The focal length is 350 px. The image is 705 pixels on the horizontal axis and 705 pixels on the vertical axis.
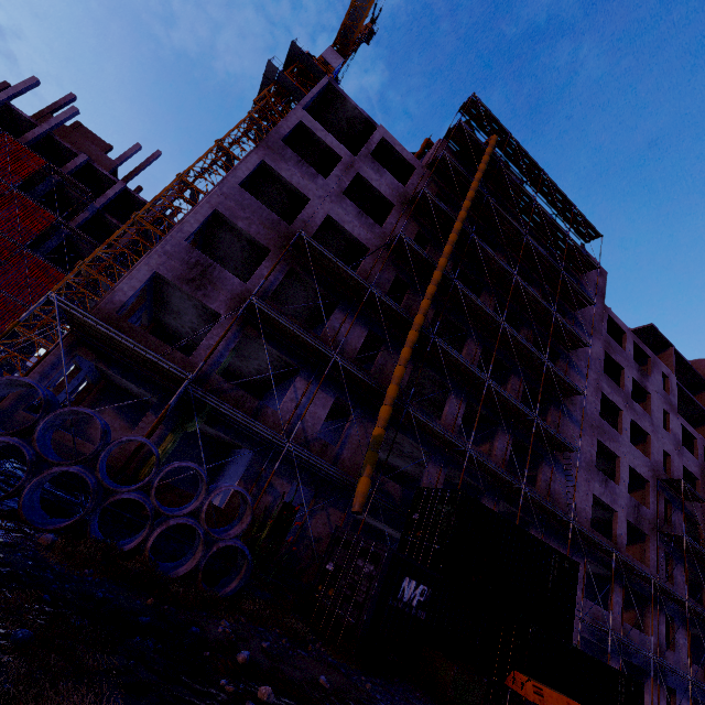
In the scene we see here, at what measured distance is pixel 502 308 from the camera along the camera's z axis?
984 inches

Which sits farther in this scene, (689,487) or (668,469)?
(668,469)

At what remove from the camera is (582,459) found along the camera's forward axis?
2366cm

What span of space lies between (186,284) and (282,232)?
17.1 feet

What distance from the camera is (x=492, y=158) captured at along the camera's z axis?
2492 cm

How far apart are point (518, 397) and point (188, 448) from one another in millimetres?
19626

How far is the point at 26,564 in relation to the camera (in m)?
5.20

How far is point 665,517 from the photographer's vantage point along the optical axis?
2870 cm

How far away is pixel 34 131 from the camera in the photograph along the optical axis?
34.3 metres

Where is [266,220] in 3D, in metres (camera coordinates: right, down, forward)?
(-4.06, -6.17, 16.53)

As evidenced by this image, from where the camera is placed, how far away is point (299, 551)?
1355cm

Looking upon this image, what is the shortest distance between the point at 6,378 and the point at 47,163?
37.3m

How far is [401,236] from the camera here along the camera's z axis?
60.5ft

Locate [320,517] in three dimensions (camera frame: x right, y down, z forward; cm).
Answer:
(-131, 666, 1426)

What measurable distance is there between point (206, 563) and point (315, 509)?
5229 mm

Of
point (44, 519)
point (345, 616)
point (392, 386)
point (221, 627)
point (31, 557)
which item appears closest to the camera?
point (31, 557)

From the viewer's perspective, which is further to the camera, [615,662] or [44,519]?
[615,662]

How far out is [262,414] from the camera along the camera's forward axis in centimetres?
1419

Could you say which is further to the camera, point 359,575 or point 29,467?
point 359,575

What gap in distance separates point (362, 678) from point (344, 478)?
263 inches

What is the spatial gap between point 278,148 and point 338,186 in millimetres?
3572

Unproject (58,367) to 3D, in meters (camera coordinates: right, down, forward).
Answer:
(-9.51, 0.48, 11.42)

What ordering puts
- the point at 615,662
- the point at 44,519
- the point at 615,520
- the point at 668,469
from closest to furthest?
the point at 44,519 → the point at 615,662 → the point at 615,520 → the point at 668,469
